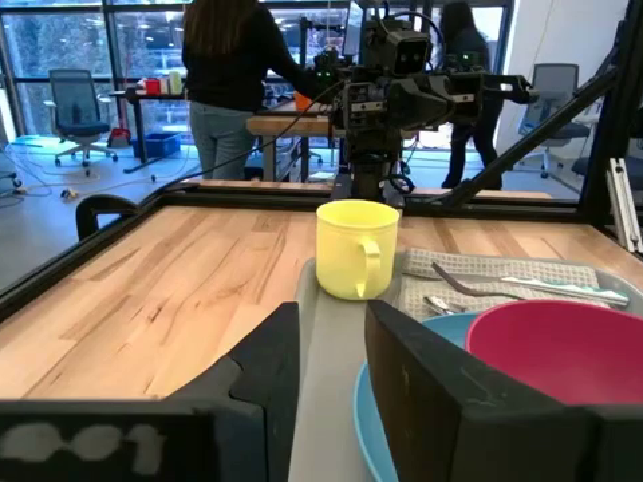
What's the range from the camera to the spot at pixel (36,79)? -> Maybe 462cm.
What's the range from the camera to the spot at pixel (38,95)? -> Maybe 469cm.
What's the range from the camera to the spot at pixel (268,348)? -> Maybe 8cm.
What's the range from the camera to the spot at pixel (374,296)? -> Maybe 46cm.
What's the range from the camera to the spot at pixel (48,138)? -> Maybe 486cm.
What's the range from the camera to the spot at pixel (125,188)? -> Maybe 389cm.
Q: distance between the spot at pixel (374,296) and the spot at pixel (38,95)? -> ~560cm
The spot at pixel (268,348) from the spot at pixel (125,188), distance? -> I'd say 425cm.
